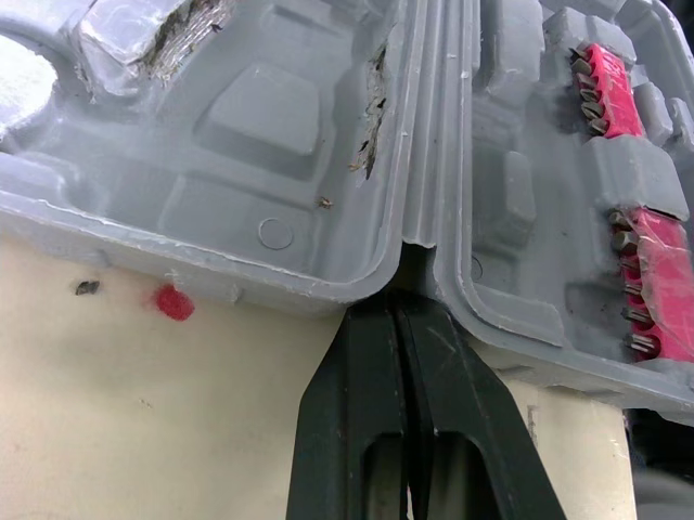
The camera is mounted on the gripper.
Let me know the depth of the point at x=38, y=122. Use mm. That's 84 mm.
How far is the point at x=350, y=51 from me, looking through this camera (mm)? Maybe 130 mm.
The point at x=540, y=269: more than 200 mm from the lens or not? no
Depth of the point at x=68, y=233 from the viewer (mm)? Around 68 mm.
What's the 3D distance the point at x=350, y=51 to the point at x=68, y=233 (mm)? Looks like 97 mm.
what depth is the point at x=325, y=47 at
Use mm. About 127 mm from the camera.
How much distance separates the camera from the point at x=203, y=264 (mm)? The depth is 73 mm.
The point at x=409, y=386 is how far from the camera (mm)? It's 67 mm away.
